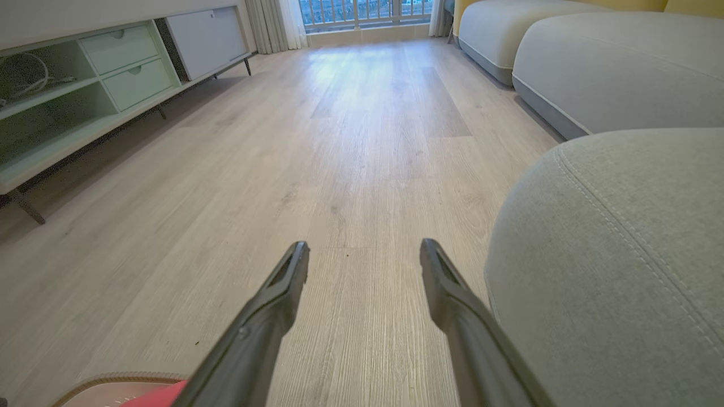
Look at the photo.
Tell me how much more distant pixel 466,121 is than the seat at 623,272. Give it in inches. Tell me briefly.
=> The extra depth of pixel 466,121 over the seat at 623,272 is 41.1 inches.
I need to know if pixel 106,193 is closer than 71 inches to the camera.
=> yes
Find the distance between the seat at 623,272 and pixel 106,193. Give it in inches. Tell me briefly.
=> Straight-line distance, the seat at 623,272 to pixel 106,193: 56.8 inches.
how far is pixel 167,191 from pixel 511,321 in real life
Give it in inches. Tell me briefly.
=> Pixel 511,321 and pixel 167,191 are 44.2 inches apart.
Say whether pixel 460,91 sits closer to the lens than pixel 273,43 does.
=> yes
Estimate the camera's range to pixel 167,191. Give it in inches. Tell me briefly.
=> Pixel 167,191 is at a depth of 39.8 inches.
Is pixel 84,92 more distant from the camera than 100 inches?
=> no
